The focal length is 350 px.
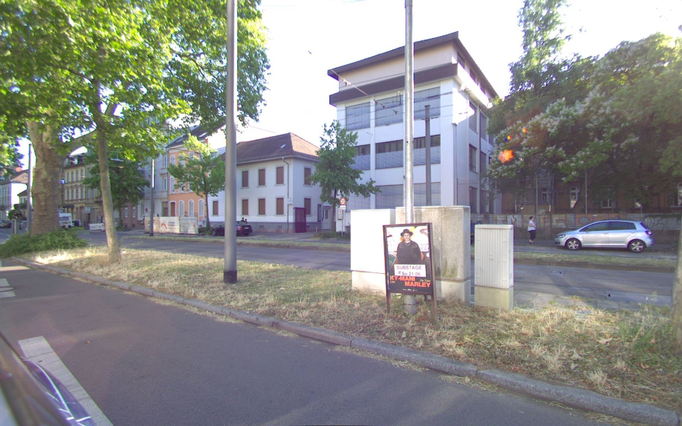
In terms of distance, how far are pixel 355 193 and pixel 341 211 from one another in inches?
248

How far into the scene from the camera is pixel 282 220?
124 feet

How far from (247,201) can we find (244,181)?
7.41ft

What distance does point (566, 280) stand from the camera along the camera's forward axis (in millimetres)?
8836

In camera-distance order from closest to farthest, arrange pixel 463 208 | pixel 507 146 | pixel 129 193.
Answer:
pixel 463 208 < pixel 507 146 < pixel 129 193

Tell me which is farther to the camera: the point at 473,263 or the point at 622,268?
the point at 622,268

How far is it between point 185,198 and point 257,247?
3277 cm

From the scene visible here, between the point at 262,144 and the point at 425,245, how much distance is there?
43.0 metres

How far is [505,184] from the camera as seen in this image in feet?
85.2

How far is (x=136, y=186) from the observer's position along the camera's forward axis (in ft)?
160

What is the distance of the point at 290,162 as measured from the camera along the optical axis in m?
37.1

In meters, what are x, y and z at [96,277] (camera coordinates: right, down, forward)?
(-5.90, 1.56, 8.73)

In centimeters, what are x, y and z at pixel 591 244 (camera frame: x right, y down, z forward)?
(1302, 163, 1800)

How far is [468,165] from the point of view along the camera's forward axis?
101ft

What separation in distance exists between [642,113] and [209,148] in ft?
117

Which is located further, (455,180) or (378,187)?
(378,187)

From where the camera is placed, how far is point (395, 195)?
30232 millimetres

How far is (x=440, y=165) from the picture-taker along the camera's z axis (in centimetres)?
2788

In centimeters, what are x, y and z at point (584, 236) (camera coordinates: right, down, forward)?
(1275, 122, 1814)

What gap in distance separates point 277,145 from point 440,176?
2115 cm

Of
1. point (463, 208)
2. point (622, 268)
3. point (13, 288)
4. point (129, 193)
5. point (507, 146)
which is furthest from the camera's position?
point (129, 193)

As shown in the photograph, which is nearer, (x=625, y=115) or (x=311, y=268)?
(x=311, y=268)

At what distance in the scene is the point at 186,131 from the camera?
11431 millimetres
